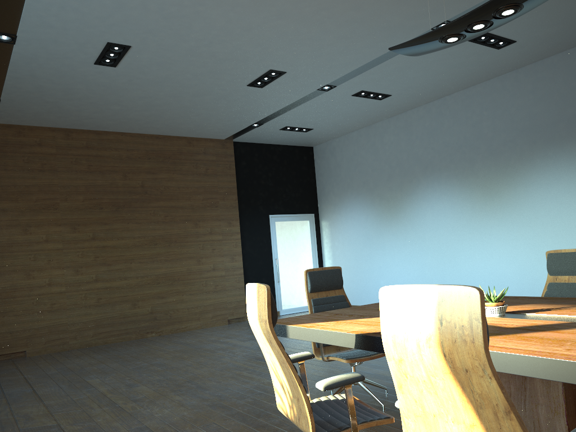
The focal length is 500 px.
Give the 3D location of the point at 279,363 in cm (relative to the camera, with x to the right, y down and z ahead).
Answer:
(-4, 61, 244)

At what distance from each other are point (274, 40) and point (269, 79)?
1242 mm

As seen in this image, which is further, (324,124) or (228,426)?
(324,124)

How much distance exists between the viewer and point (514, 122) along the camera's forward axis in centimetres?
741

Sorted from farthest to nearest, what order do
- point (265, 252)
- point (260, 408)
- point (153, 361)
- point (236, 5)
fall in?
point (265, 252)
point (153, 361)
point (236, 5)
point (260, 408)

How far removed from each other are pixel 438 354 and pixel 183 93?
6.52 meters

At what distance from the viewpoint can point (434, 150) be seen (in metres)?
8.64

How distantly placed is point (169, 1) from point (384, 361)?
4269 mm

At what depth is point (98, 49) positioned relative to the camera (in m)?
5.55

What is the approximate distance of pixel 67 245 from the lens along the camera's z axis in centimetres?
831

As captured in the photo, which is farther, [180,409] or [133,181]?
[133,181]

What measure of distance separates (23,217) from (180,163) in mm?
2892

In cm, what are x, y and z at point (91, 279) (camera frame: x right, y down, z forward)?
(-335, 69, 848)

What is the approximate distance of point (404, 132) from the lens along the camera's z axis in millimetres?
9182

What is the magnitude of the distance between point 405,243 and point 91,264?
561cm

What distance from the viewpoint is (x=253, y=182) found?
10.5 meters

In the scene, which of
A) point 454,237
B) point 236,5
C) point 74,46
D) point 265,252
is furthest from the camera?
point 265,252

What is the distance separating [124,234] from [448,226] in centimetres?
565

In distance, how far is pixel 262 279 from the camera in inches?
412

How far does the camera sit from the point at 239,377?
5.31 metres

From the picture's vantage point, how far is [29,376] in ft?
20.8

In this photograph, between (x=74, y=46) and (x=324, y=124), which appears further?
(x=324, y=124)

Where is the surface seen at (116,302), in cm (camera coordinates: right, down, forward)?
(-299, 111, 868)
